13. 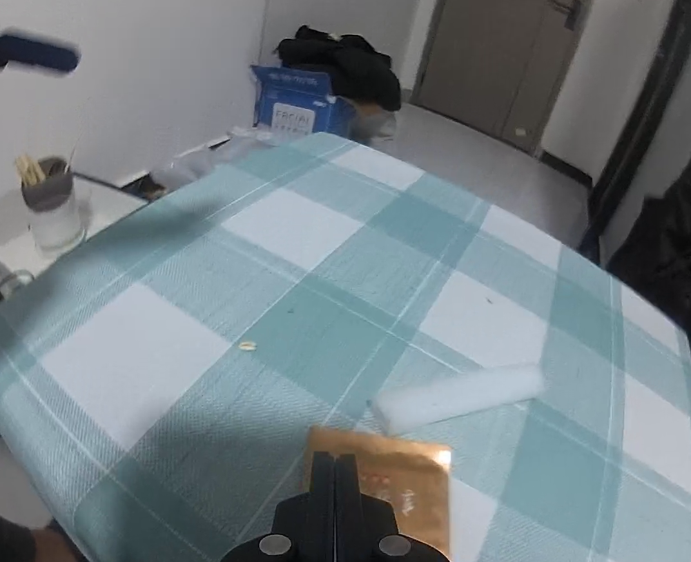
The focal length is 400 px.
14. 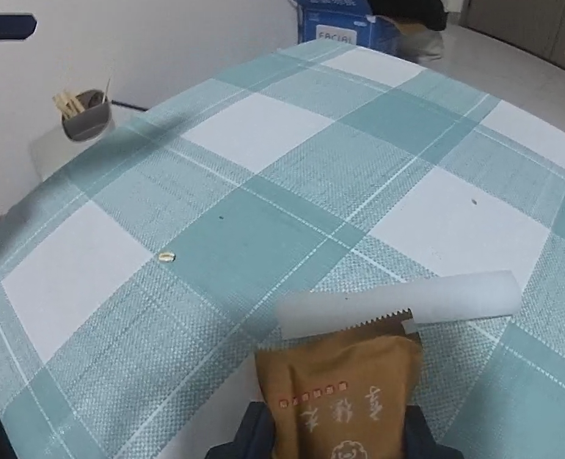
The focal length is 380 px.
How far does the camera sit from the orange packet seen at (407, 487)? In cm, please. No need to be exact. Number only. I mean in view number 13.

14

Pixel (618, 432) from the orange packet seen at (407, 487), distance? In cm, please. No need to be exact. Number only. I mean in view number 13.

15

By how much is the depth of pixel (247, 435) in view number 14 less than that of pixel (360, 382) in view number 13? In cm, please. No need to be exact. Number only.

9

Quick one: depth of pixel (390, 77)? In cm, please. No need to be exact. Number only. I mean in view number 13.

127

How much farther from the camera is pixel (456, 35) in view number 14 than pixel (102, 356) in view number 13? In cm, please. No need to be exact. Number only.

163

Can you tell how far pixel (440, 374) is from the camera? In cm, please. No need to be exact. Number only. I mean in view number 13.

19

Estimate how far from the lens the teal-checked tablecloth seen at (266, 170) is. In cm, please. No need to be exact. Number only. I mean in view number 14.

20

